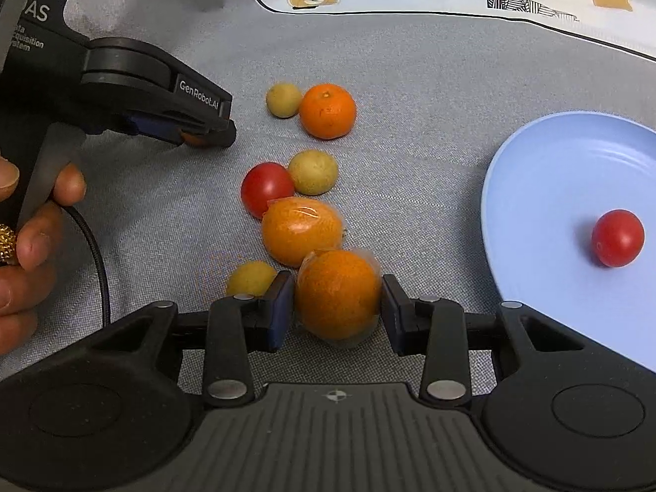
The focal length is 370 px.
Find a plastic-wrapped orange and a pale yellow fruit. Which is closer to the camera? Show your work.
Plastic-wrapped orange: at (298, 225), depth ≈ 17.3 cm
Pale yellow fruit: at (312, 169), depth ≈ 20.8 cm
Depths: 17.3 < 20.8
Closer: plastic-wrapped orange
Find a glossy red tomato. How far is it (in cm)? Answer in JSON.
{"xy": [618, 234], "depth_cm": 14.7}
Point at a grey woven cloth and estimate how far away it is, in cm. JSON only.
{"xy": [442, 89], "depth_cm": 27.1}
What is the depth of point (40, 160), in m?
0.118
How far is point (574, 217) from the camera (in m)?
0.182
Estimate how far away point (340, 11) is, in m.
0.382
